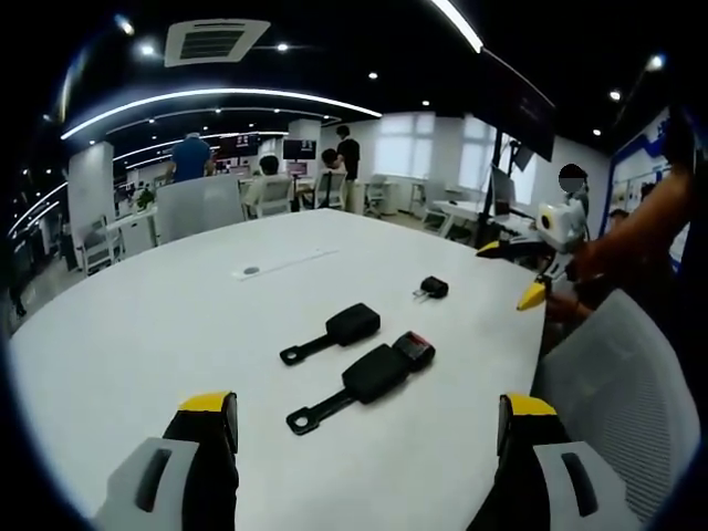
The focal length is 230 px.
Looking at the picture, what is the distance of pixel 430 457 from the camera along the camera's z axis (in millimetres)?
183

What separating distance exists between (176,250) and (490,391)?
97.5 centimetres

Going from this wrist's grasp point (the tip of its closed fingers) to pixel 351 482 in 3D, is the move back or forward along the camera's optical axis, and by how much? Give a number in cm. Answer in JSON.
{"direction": "forward", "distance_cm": 4.2}

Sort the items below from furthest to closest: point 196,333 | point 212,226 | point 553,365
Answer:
point 212,226 > point 196,333 > point 553,365

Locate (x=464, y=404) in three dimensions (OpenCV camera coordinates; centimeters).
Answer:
(12.3, 15.0, 24.2)

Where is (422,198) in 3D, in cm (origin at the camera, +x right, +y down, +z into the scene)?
(107.2, -156.2, 407.9)

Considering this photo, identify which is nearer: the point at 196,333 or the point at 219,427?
the point at 219,427

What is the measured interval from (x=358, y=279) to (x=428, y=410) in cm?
33.9

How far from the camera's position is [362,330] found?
0.332 meters

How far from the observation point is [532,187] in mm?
2763

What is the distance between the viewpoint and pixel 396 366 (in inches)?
10.36

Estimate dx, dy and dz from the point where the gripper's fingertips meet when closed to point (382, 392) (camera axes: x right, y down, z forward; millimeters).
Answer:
(17, 66, 130)

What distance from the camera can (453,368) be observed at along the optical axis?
0.298 meters

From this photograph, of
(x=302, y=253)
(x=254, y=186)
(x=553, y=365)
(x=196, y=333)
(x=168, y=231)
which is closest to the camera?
(x=553, y=365)

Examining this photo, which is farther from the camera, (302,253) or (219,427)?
(302,253)

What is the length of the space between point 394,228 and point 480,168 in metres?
3.473

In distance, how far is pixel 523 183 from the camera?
284.5cm

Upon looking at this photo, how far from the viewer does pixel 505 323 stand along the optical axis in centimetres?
39.5

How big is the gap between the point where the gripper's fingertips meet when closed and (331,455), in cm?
13.6

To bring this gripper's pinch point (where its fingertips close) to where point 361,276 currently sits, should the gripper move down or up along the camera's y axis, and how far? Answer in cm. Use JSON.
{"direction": "up", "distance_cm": 7.3}

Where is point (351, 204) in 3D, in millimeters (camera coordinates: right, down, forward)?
(-212, -1256, 3608)

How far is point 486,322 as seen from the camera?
0.398 meters

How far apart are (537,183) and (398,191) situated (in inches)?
103.11

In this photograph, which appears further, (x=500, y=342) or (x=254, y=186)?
(x=254, y=186)

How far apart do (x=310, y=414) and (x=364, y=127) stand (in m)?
5.811

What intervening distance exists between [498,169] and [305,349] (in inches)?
39.78

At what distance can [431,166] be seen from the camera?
390.7 centimetres
